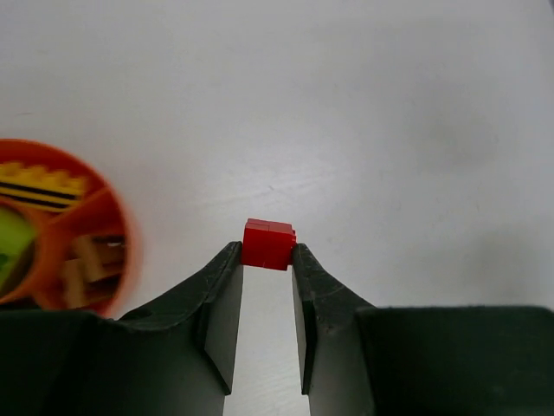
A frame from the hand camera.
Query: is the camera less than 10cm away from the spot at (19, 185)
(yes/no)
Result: No
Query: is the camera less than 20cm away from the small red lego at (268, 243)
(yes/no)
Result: Yes
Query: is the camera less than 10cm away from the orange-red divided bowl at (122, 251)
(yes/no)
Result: No
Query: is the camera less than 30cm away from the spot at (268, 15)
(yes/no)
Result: No
